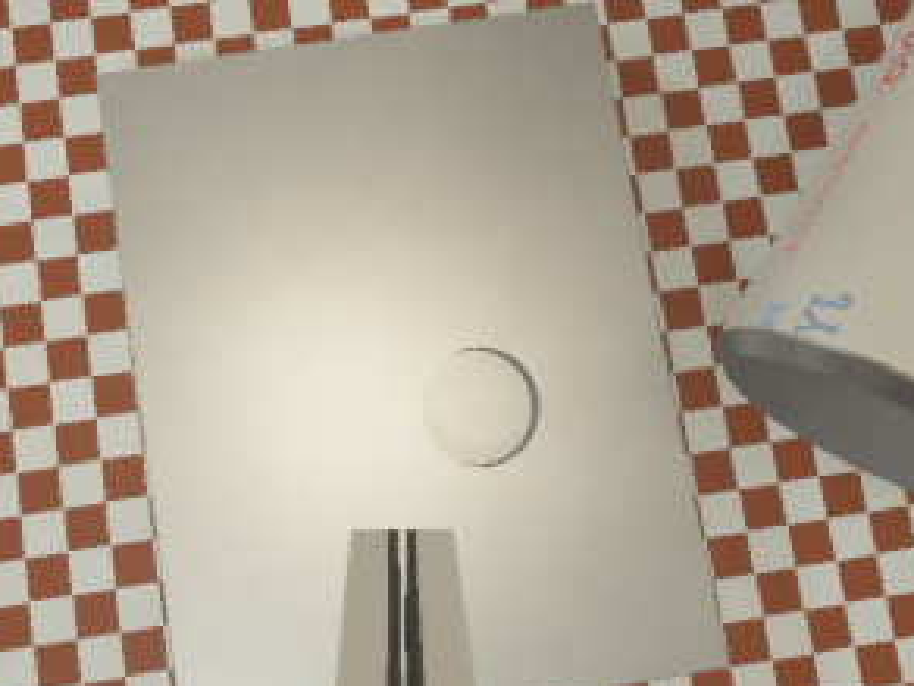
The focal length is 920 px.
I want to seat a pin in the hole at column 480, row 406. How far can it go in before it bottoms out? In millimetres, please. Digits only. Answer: 11
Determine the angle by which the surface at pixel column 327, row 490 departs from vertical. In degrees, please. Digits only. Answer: 90
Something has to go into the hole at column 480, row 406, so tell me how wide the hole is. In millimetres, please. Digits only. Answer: 29
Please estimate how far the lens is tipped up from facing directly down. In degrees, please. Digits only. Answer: 8
